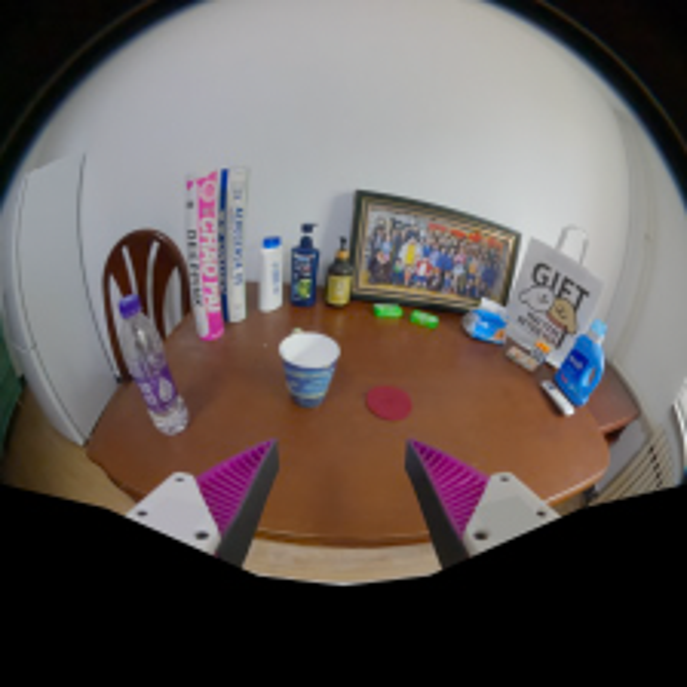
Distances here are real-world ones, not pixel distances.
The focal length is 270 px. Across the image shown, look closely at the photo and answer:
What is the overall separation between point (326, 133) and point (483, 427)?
707 millimetres

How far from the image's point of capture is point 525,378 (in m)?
0.43

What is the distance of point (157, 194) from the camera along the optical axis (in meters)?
0.53

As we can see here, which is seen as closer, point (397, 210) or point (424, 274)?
point (397, 210)

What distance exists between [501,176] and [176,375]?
3.003 feet

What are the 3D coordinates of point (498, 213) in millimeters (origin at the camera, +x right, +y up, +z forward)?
(449, 378, 622)

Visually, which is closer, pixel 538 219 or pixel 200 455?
pixel 200 455

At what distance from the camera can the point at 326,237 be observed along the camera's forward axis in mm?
650

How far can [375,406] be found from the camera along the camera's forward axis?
0.34 meters

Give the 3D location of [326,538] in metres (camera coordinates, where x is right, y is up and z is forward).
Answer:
(-0.017, -0.184, 0.201)

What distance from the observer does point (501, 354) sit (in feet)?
1.61

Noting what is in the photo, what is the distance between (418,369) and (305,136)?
605 millimetres

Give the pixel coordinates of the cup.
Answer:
(308, 366)

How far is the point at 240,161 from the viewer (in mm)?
530

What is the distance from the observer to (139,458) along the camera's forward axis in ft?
0.72

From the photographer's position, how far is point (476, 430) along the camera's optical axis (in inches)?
12.49

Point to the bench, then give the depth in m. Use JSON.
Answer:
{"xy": [292, 430], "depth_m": 0.300}

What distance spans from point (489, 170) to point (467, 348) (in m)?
0.53

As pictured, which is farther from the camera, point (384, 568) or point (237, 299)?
point (384, 568)
